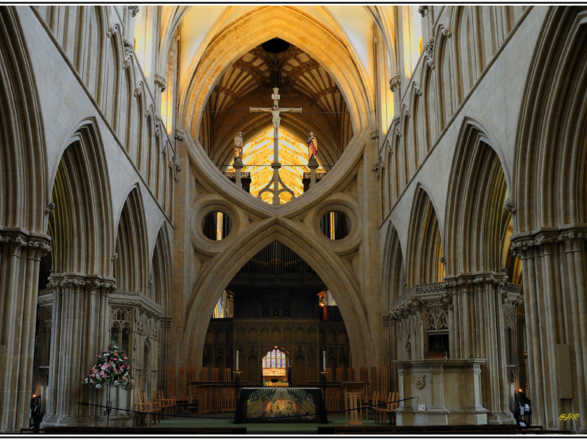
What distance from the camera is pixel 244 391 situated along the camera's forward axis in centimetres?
1465

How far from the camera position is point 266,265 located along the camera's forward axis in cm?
2902

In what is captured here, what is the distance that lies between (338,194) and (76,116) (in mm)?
12658

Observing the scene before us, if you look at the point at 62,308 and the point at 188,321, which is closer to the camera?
the point at 62,308

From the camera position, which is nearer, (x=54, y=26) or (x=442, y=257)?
(x=54, y=26)

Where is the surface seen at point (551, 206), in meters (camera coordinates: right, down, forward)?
(3.93, -0.20, 10.07)

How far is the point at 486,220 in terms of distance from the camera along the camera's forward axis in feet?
45.1

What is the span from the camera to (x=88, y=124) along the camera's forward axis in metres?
12.4

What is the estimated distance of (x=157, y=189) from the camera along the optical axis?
19.1 meters

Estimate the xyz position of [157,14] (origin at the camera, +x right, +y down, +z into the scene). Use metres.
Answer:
(-3.88, -5.85, 18.78)

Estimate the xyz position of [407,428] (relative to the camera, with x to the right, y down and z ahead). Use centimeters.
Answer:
(149, 272, 861)

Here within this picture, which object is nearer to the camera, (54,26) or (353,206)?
(54,26)

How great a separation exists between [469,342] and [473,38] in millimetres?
6089

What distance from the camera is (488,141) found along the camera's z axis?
12.1 meters

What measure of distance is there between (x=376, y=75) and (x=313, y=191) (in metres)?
4.47

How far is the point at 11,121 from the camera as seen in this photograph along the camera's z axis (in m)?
9.50

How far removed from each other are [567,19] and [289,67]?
2057 cm

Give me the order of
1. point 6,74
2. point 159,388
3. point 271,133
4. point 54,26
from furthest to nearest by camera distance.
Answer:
point 271,133, point 159,388, point 54,26, point 6,74

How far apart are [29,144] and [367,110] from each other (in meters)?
14.8

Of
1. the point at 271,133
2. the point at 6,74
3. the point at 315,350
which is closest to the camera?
the point at 6,74

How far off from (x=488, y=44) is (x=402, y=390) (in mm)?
6404

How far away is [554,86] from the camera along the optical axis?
9.70 m

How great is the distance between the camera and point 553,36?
9.40m
